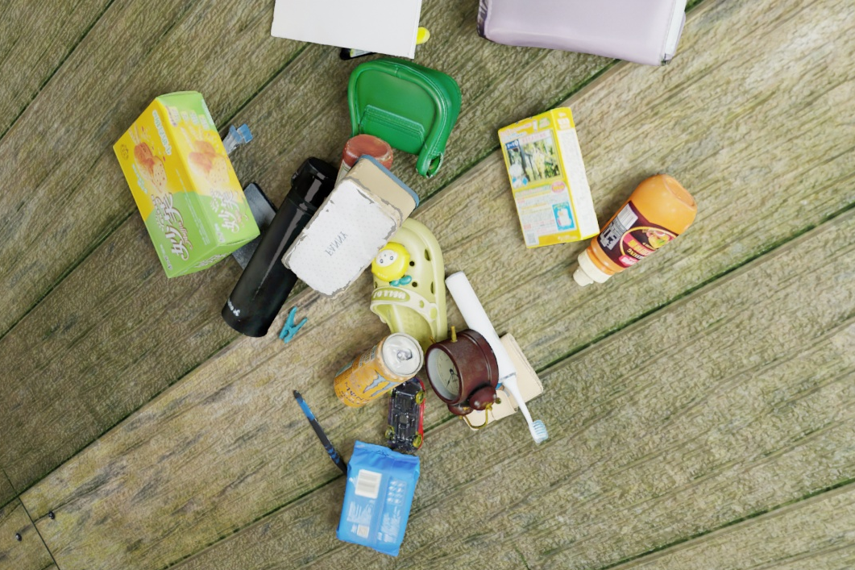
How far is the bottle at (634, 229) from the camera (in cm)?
78.8
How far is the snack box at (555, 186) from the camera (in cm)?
80.6
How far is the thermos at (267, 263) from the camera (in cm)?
96.6
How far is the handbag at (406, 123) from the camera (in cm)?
86.3
